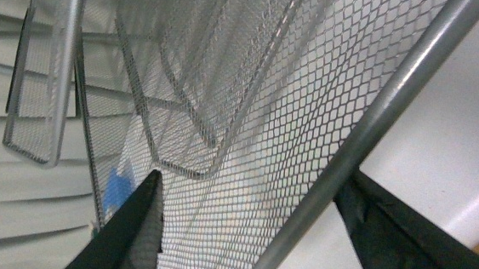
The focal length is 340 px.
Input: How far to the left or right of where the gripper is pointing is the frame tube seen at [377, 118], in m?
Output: 0.033 m to the right
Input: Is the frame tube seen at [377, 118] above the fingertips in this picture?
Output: yes
